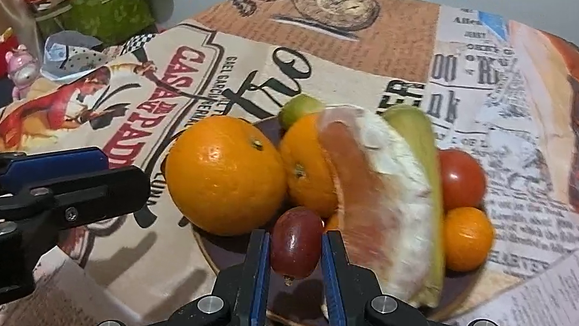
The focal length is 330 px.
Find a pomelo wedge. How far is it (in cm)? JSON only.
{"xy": [380, 182], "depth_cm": 13.5}
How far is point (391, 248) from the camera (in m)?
0.124
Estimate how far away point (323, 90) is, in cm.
34.6
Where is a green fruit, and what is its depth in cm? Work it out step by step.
Location: (302, 104)
Opposite edges: (279, 119), (316, 98)
Size in the image = sqrt((316 - 279)^2 + (119 - 98)^2) = 43 px
True size ≈ 3.1 cm
Distance from the camera = focal length * true size / size in the image = 330 * 3.1 / 43 = 23.8 cm
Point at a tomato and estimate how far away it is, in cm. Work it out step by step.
Location: (297, 235)
Opposite edges: (292, 278), (299, 207)
Size in the image = sqrt((299 - 292)^2 + (278 - 207)^2) = 71 px
True size ≈ 2.7 cm
Distance from the camera = focal length * true size / size in the image = 330 * 2.7 / 71 = 12.5 cm
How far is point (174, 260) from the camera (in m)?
0.188
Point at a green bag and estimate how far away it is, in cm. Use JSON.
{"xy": [112, 12], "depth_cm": 118.5}
